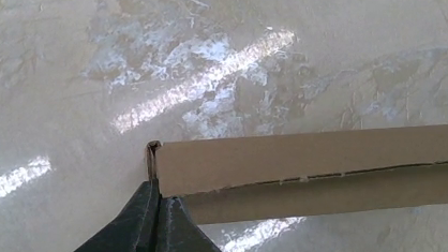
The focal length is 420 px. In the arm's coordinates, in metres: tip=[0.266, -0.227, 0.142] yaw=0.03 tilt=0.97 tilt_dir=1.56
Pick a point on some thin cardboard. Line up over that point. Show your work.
Thin cardboard: pixel (239, 179)
Where the gripper would land: (155, 186)
Gap right in the picture ≈ 0.026 m
Gap up in the picture ≈ 0.005 m
Picture right, in the arm's axes = (cos(yaw), sin(yaw)) = (cos(0.03), sin(0.03)) = (1.000, 0.030)
Picture up, in the arm's axes = (-sin(yaw), cos(yaw)) = (-0.030, 1.000)
Move = gap right × picture right + gap up × picture up = 0.026 × (1.000, 0.030) + 0.005 × (-0.030, 1.000) = (0.026, 0.006) m
Target = tip + move = (0.266, -0.227) + (0.026, 0.006) = (0.292, -0.221) m
Length of the move = √(0.026² + 0.006²) = 0.027 m
Lined up to begin with (within 0.02 m)? 0.027 ≥ 0.02, so no
